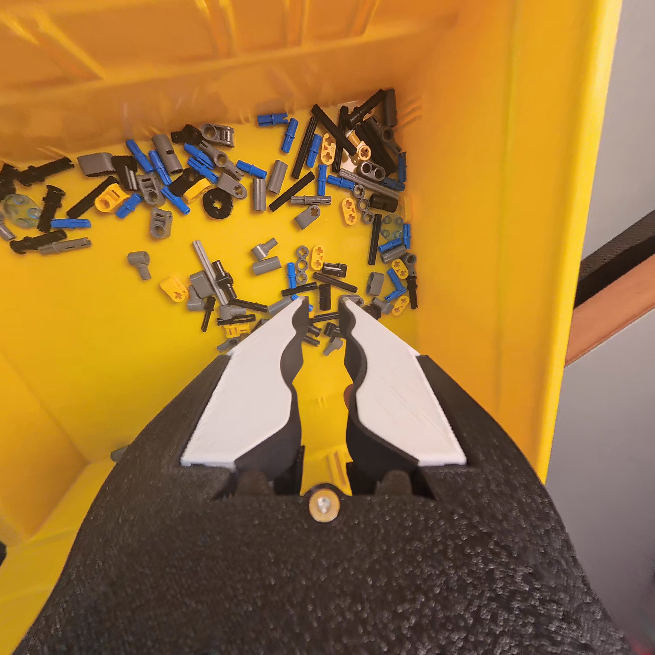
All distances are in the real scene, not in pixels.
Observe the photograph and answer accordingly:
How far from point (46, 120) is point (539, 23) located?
0.176 metres

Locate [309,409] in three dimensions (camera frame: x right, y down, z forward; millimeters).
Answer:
(-13, 62, 207)

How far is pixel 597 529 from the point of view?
255mm

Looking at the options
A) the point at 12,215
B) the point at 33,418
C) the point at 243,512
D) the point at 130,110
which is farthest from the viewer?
the point at 33,418

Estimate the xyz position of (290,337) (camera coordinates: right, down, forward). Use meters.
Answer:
(-0.014, 0.004, 0.103)

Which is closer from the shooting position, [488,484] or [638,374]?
[488,484]

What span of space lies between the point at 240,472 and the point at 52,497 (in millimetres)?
202

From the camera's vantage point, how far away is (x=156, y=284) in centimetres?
16.4

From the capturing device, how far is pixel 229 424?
7.1 cm

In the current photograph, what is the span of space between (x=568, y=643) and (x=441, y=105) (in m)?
0.169

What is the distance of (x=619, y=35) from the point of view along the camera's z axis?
0.531ft

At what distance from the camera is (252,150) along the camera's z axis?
0.149 metres

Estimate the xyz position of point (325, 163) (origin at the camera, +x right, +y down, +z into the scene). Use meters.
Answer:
(-0.001, -0.092, 0.153)

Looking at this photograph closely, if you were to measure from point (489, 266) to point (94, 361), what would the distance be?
231 mm

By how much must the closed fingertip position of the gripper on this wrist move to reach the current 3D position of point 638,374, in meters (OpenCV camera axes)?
(0.205, 0.045, 0.028)

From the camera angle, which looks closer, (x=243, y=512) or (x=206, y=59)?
(x=243, y=512)

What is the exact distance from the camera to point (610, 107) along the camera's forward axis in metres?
0.176

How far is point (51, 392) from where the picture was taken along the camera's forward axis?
17.6 cm

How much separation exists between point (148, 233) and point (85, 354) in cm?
8.8

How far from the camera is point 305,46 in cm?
10.0

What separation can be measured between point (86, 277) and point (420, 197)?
0.645 ft

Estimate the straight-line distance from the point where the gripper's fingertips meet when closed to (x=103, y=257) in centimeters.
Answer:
12.8

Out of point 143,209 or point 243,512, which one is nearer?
point 243,512

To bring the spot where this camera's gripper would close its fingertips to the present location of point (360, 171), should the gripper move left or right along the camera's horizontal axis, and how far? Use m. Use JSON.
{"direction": "right", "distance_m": 0.019}

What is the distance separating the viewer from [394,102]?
5.81 inches

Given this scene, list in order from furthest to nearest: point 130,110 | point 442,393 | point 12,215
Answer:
point 12,215
point 130,110
point 442,393

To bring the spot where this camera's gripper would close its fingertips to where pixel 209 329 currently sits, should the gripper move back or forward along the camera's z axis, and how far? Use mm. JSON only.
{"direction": "forward", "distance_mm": 26}
